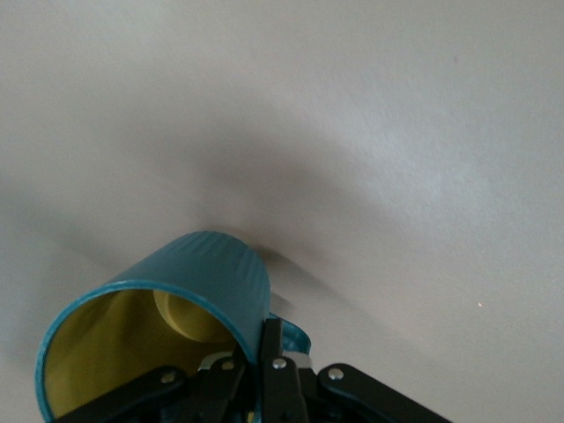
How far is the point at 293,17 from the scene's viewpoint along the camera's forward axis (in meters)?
0.195

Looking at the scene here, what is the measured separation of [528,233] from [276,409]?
189 mm

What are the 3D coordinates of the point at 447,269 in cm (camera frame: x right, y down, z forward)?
(10.1, 3.5, 21.0)

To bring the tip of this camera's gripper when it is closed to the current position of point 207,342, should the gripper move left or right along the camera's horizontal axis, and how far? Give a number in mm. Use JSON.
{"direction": "left", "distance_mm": 38}

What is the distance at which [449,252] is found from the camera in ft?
0.683

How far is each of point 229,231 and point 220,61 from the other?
0.346 ft

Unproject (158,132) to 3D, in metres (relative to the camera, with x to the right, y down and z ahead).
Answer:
(-0.081, -0.051, 0.218)

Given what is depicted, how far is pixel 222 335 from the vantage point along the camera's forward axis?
0.216 m

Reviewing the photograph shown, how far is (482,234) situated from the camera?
0.204 meters

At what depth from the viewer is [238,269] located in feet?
0.558

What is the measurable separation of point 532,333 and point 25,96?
0.361 m

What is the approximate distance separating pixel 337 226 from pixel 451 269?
75 mm

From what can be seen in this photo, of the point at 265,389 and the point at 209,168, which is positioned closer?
the point at 265,389

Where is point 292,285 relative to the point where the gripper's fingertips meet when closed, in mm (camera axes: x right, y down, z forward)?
(16, -12, 62)

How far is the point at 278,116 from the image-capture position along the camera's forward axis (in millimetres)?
207

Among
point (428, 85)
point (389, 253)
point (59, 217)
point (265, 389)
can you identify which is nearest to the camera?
point (265, 389)

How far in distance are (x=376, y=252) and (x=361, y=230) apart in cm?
1.7

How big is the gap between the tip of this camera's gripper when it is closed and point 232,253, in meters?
0.047

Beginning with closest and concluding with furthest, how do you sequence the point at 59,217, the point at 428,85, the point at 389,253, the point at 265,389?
1. the point at 265,389
2. the point at 428,85
3. the point at 389,253
4. the point at 59,217

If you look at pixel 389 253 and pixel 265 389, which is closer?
pixel 265 389

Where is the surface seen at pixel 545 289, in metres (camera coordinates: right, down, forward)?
(0.159, 0.046, 0.205)

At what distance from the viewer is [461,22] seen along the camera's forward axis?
18.5 centimetres

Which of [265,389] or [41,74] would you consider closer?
[265,389]

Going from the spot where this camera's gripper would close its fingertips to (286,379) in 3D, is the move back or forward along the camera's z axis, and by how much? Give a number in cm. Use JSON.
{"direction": "back", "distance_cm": 5.7}

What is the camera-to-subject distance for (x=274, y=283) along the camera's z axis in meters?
0.226

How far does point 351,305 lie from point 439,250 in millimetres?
65

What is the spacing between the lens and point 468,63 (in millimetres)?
188
